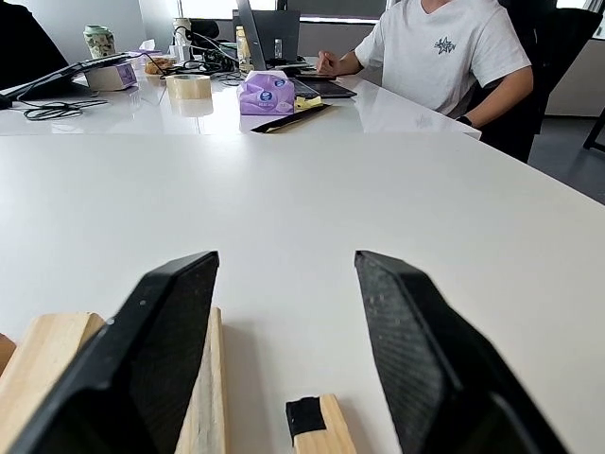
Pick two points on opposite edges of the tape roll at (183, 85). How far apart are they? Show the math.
Actual size: about 10.5 cm
Edges: (167, 87), (210, 87)
Size in pixels = 210 - 167 = 43 px
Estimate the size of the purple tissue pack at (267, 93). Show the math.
Actual size: about 11.5 cm
Edges: (237, 93), (294, 93)
Size in pixels = 294 - 237 = 57 px
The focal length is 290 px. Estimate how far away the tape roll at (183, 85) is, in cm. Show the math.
Depth = focal length * actual size / size in pixels = 290 * 10.5 / 43 = 70.8 cm
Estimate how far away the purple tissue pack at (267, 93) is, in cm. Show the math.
Depth = focal length * actual size / size in pixels = 290 * 11.5 / 57 = 58.5 cm
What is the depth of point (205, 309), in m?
0.092
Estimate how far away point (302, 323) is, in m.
0.177
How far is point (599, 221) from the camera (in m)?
0.277
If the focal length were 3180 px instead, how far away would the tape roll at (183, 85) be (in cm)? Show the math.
Depth = focal length * actual size / size in pixels = 3180 * 10.5 / 43 = 776.5 cm
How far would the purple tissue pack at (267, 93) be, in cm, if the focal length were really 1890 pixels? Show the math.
Depth = focal length * actual size / size in pixels = 1890 * 11.5 / 57 = 381.3 cm
